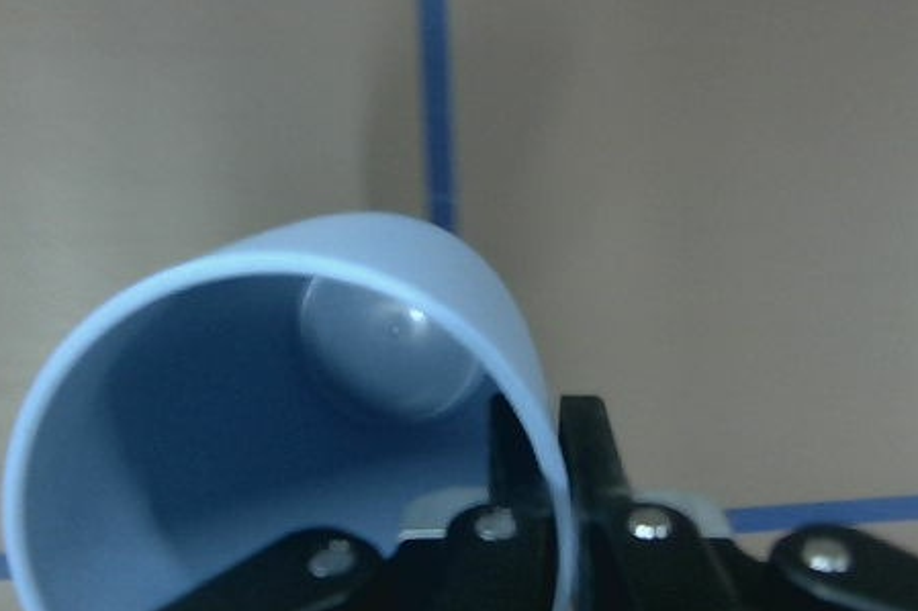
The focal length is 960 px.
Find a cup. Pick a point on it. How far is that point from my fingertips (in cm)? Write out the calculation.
Where the fingertips would meet: pixel (549, 451), depth: about 15.9 cm
Cup: pixel (250, 430), depth: about 20.9 cm
Forward = object depth - fingertip depth = 20.9 - 15.9 = 5.0 cm
Right of the fingertips: about -6.2 cm
Down from the fingertips: about 0.7 cm
Distance = sqrt(forward^2 + right^2 + down^2) = sqrt(5.0^2 + (-6.2)^2 + 0.7^2) = 8.0 cm
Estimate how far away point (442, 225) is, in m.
0.33
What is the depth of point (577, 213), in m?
0.33
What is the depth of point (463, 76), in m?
0.32
